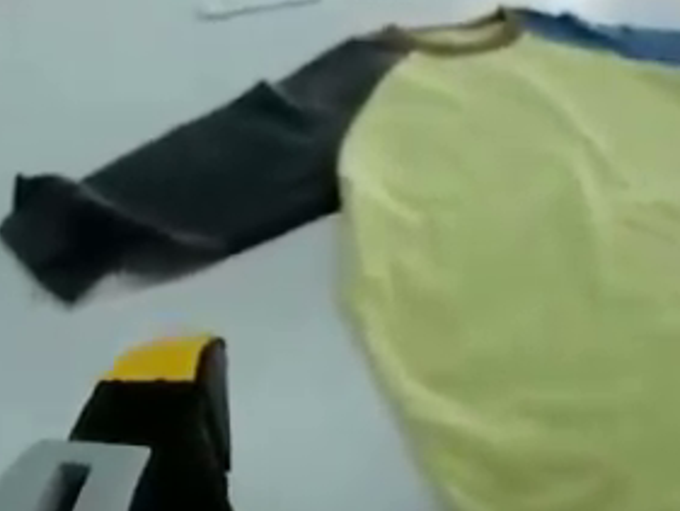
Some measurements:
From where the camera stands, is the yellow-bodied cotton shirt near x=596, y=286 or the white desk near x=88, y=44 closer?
The yellow-bodied cotton shirt

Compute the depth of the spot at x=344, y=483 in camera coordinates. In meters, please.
0.201 m

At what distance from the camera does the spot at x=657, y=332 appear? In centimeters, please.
21.9 cm

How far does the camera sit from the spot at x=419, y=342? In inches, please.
9.4 in

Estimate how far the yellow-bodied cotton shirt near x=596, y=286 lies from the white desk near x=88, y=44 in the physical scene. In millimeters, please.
523 mm

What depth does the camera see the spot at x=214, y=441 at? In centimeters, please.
9.1 cm

